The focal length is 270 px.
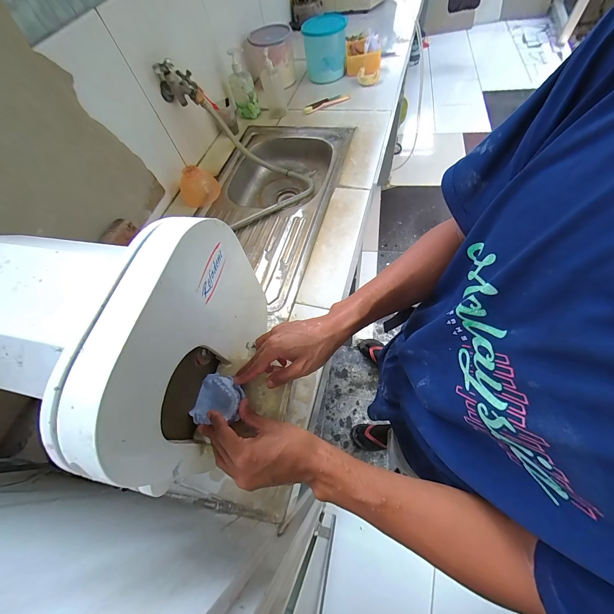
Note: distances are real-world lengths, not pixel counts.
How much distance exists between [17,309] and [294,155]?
950 mm

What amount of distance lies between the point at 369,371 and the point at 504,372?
46.79 inches

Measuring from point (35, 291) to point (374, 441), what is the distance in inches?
48.85

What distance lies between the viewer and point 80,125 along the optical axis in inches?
23.23

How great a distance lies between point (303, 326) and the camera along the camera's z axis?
35.3 centimetres

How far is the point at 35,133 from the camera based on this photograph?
1.705ft

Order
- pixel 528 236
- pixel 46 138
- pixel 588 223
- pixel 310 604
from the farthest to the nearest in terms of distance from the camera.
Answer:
1. pixel 310 604
2. pixel 46 138
3. pixel 528 236
4. pixel 588 223

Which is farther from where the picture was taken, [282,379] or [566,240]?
[282,379]

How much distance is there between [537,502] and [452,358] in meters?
0.122

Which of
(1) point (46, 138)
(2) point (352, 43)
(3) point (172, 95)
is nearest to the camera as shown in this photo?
(1) point (46, 138)

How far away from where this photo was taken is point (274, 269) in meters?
0.693

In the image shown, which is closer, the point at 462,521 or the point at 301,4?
the point at 462,521

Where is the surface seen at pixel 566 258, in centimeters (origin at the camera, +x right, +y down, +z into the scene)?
(16.1, -3.0, 16.5)

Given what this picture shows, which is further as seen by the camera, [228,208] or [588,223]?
[228,208]

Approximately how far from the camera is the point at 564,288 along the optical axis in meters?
0.164

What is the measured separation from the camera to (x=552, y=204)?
183mm

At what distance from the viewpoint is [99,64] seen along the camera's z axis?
2.159 feet

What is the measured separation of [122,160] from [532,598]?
1.027 meters

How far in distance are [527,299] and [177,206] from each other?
0.939 meters

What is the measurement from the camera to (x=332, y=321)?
0.352 metres

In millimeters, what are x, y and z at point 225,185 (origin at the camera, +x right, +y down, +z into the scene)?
(-275, -412, 911)

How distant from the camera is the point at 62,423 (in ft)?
0.674

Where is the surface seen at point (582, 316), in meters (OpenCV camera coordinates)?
(0.157, 0.005, 0.151)
